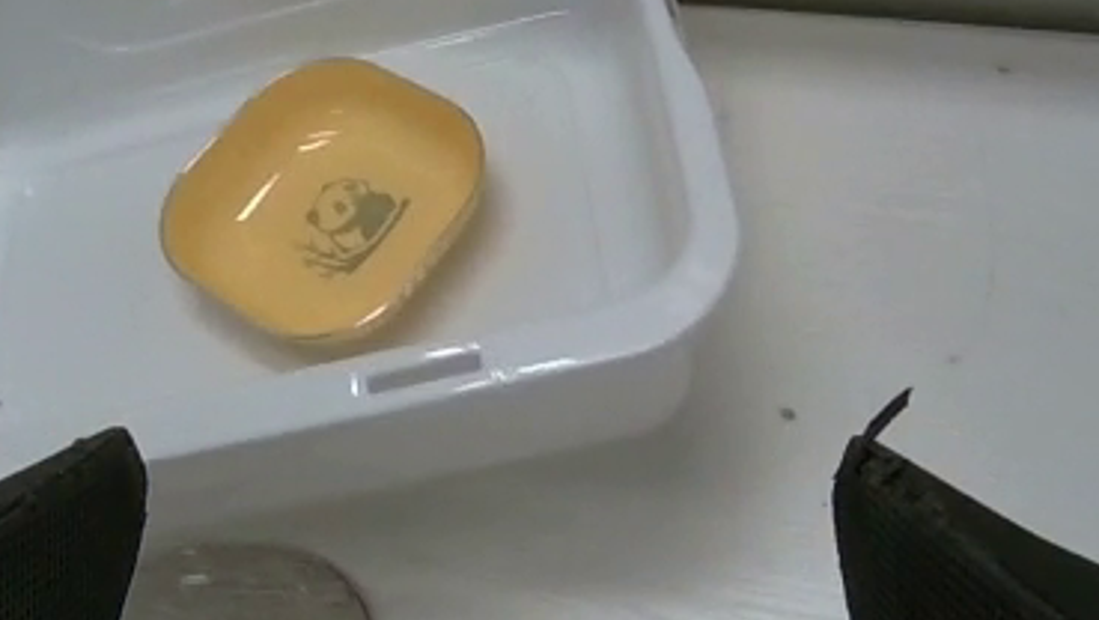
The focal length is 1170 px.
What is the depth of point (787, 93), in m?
0.572
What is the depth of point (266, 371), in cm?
55.9
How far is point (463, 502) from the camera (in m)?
0.508
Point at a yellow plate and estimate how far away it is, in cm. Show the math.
Pixel: (338, 183)
Edges: (237, 310), (412, 84)
Apparent size = √((412 − 237)² + (310 − 84)²) = 286 px
True size ≈ 14.1 cm
Depth = focal length × true size ÷ apparent size = 1170 × 14.1 ÷ 286 = 57.7 cm
